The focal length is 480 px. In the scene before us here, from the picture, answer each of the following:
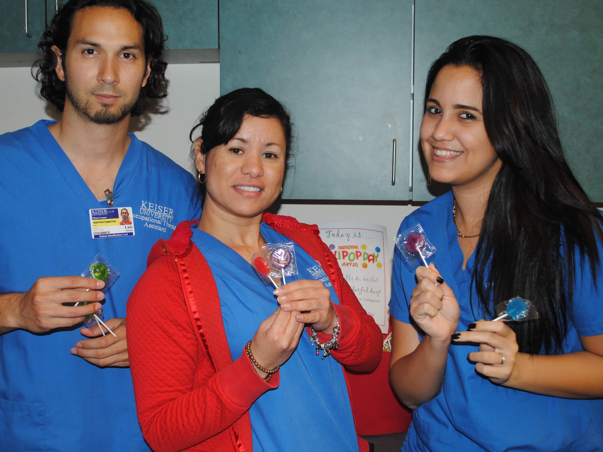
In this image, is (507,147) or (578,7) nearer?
(507,147)

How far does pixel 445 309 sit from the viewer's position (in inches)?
43.0

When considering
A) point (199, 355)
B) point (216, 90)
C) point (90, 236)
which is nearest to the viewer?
point (199, 355)

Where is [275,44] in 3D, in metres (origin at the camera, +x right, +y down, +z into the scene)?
(-0.10, -0.68, 1.79)

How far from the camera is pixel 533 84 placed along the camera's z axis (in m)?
1.20

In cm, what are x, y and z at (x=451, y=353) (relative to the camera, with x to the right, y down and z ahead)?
(38, 33, 125)

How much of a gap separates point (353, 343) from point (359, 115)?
0.97 metres

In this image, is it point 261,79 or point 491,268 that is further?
point 261,79

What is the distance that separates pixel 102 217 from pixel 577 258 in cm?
122

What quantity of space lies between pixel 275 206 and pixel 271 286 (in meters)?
1.16

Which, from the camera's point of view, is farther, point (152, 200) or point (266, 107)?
point (152, 200)

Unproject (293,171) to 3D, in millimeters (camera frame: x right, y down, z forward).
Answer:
(-32, -211, 1857)

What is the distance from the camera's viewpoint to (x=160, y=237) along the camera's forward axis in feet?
4.53

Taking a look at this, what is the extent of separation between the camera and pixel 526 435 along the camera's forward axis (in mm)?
1188

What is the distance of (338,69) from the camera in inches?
71.0

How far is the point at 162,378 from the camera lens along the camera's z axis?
1.00m

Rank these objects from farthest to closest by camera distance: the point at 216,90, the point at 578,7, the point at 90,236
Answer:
the point at 216,90 > the point at 578,7 > the point at 90,236

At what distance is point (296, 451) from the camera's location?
107 centimetres

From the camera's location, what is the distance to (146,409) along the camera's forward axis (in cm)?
100

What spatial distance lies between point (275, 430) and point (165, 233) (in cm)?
64

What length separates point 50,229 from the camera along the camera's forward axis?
4.20 feet

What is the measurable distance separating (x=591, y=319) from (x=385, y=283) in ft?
3.64

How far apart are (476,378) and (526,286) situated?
26 cm
